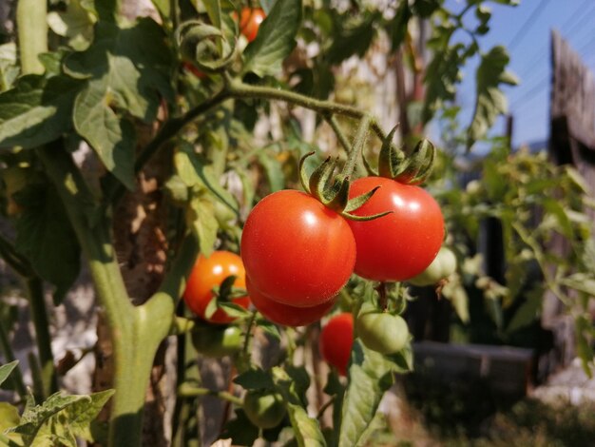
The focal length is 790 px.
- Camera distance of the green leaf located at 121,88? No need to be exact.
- 338 mm
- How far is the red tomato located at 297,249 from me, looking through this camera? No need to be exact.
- 274 mm
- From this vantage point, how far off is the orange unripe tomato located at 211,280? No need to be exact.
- 375 mm
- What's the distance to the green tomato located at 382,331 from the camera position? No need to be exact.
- 319 mm
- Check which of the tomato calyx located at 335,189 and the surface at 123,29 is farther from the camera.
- the surface at 123,29
